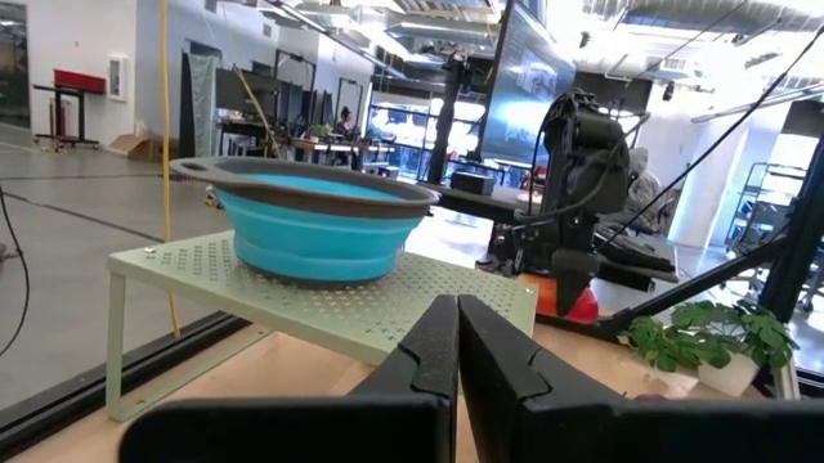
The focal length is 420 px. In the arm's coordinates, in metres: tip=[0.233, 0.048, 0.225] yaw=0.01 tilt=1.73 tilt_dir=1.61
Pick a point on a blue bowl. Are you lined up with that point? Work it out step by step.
Blue bowl: at (325, 220)
Where the gripper would land if it went straight down: below the image
Offset right in the image ≈ -0.070 m
Offset up in the image ≈ 0.180 m
Image right, in the arm's axes = (cos(yaw), sin(yaw)) = (cos(0.01), sin(0.01)) = (1.000, 0.010)
Image up, in the arm's axes = (-sin(yaw), cos(yaw)) = (-0.010, 1.000)
Move = offset right · image right + offset up · image up = -0.070 · (1.000, 0.010) + 0.180 · (-0.010, 1.000) = (-0.072, 0.179) m
Target = tip + move = (0.233, 0.048) + (-0.072, 0.179) = (0.161, 0.227) m
Length of the move = √((-0.072)² + 0.179²) = 0.193 m
Lined up (within 0.02 m)? 0.193 ≥ 0.02, so no
